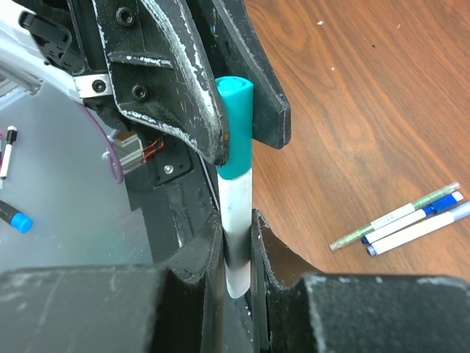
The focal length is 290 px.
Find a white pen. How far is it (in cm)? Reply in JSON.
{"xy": [431, 224], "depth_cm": 30.7}
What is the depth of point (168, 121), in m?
0.110
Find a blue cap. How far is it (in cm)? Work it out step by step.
Pixel: (22, 222)
Edge pixels: (13, 217), (30, 228)
Span in pixels = sqrt((30 - 13)^2 + (228 - 217)^2) = 20 px
Real span: about 3.5 cm
Distance = focal length * real span / span in pixels = 290 * 3.5 / 20 = 50.8 cm
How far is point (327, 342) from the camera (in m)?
0.029
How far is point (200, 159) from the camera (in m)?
0.437
